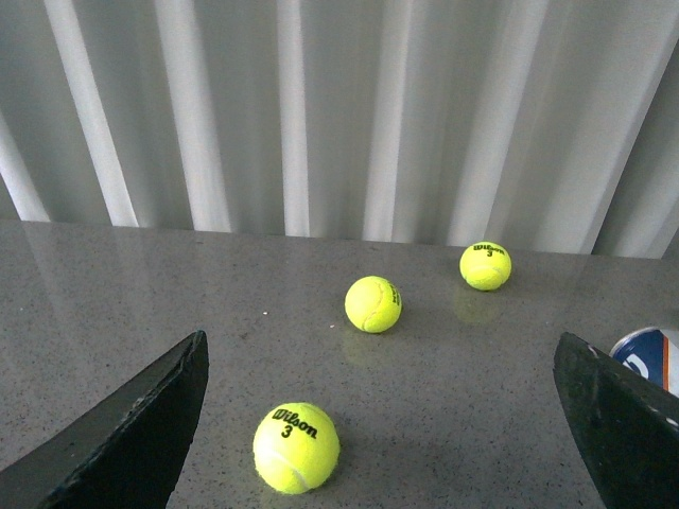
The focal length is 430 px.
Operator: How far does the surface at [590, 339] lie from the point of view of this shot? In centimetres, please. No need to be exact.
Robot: 52 cm.
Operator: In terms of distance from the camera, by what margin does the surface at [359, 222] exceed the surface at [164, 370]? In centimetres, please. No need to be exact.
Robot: 63 cm.
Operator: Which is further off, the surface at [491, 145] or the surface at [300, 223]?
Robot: The surface at [300, 223].
